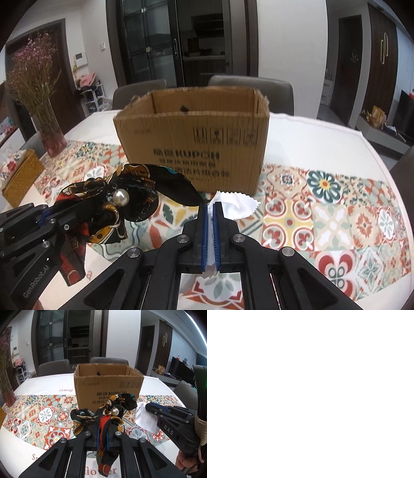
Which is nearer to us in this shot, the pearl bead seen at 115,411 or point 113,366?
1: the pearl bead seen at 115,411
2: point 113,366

1: the pearl bead seen at 115,411

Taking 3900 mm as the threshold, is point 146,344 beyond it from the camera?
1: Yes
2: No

2: No

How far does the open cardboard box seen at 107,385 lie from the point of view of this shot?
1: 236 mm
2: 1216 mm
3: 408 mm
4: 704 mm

1: 236 mm

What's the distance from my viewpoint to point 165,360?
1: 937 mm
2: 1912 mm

2: 1912 mm

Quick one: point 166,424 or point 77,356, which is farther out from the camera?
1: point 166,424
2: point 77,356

2: point 77,356

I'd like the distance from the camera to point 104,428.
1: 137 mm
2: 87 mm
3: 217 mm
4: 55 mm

2: 87 mm

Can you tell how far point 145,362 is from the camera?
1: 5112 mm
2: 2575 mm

2: 2575 mm

